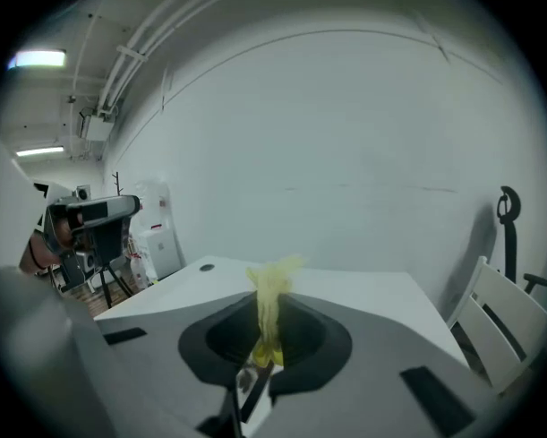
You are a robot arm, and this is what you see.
The camera sees the point at 240,158 at a depth of 76 cm.
The estimated depth of the point at 388,183 from the camera is 53 cm.
The straight-line distance between the point at 326,231 and the point at 388,183 is 39 cm.
Taking depth into account, the point at 349,281 and the point at 245,221 are 64 cm apart.
The 3D distance between the point at 380,210 and the point at 174,134 comes to 161 cm.
With the point at 349,281 set to zero depth, the point at 380,210 sits at 19 cm.
In camera coordinates, the point at 326,231 has a depth of 67 cm.
The camera is separated from the point at 174,134 by 93 cm.
